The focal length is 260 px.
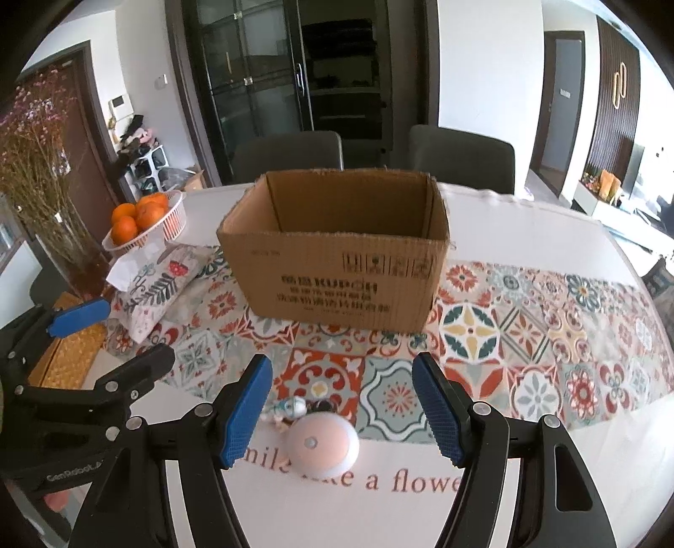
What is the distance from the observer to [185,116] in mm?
1221

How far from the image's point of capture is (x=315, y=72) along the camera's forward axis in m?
2.46

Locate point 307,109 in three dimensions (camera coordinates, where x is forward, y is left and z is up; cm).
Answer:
(125.4, 19.6, 106.2)

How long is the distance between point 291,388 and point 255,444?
8.2cm

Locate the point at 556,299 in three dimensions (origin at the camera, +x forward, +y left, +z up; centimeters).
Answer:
(32.9, -36.5, -1.6)

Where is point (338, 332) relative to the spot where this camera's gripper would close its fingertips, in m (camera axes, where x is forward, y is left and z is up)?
(0.205, 0.005, -0.018)

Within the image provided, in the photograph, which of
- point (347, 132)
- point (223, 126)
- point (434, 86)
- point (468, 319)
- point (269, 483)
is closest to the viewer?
point (269, 483)

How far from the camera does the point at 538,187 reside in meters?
2.21

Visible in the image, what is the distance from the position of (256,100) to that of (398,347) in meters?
1.67

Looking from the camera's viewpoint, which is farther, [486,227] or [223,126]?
[223,126]

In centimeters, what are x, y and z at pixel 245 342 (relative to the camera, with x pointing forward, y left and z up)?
(33.3, 13.0, -7.1)

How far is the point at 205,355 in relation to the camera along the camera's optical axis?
0.32 metres

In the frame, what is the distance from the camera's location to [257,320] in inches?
14.06

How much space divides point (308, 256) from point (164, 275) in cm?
29.4

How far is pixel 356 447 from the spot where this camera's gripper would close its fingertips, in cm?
14.5

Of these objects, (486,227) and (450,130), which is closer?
(486,227)

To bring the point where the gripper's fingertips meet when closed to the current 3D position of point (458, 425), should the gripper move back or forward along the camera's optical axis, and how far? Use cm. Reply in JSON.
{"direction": "back", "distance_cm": 5.9}

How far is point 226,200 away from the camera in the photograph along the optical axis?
0.64 m

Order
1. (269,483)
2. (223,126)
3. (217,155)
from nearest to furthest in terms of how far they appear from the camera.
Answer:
(269,483), (223,126), (217,155)

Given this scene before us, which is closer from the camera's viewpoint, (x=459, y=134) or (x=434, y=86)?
(x=459, y=134)

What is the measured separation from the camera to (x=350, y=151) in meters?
2.71

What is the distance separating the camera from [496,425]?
64 millimetres

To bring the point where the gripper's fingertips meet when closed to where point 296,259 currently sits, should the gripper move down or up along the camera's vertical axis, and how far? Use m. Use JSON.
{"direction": "up", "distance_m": 0.067}

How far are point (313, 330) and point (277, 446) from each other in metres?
0.16

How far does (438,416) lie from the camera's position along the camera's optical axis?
0.08m

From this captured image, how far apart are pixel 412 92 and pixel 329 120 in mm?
2010

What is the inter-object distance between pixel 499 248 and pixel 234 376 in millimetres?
492
